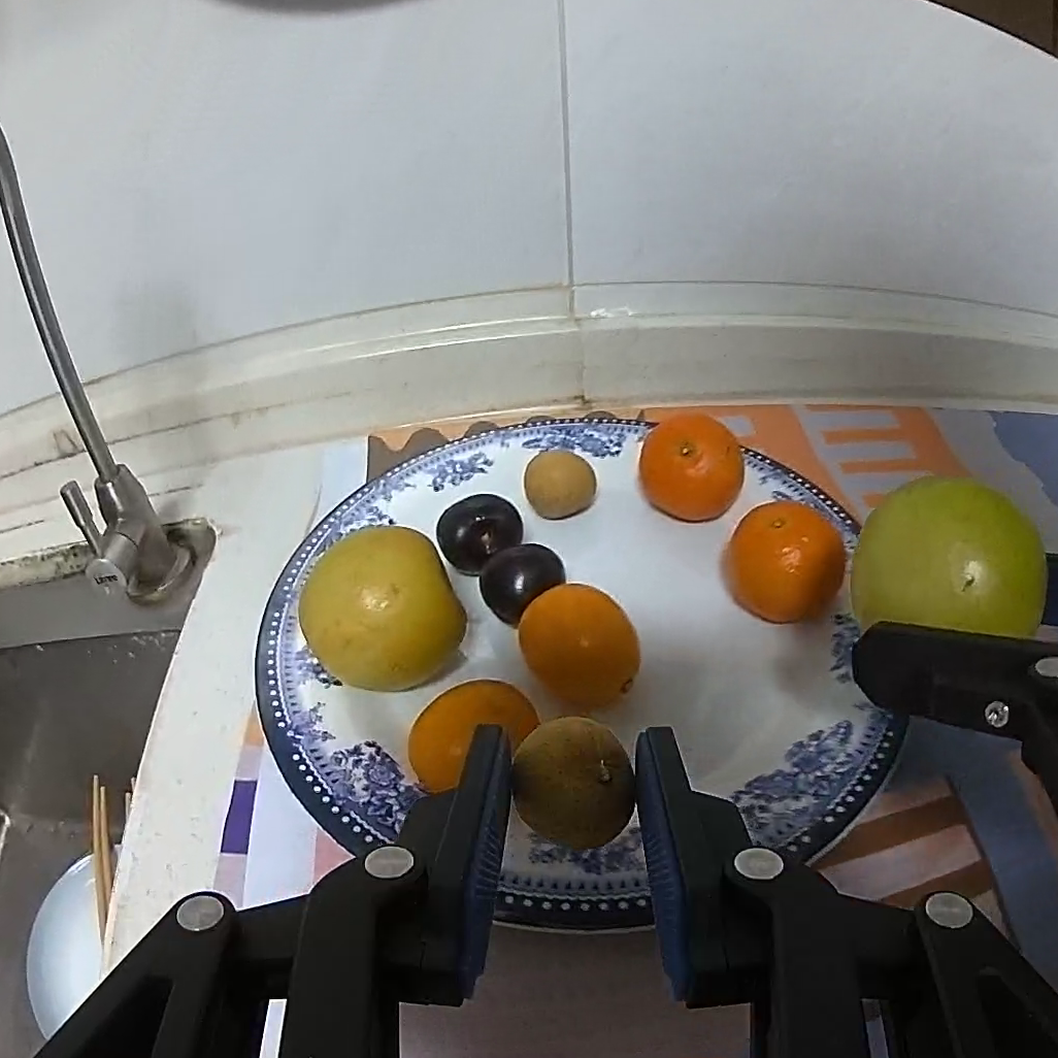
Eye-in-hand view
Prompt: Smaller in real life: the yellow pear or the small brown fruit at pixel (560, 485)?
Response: small brown fruit

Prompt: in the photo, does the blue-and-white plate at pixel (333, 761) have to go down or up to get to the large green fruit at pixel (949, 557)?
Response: up

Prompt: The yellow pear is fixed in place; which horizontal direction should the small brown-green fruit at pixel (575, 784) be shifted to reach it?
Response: left

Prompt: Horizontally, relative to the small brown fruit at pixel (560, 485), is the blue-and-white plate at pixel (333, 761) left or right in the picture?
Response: left

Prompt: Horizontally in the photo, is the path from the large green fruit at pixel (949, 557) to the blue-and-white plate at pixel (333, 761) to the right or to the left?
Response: left

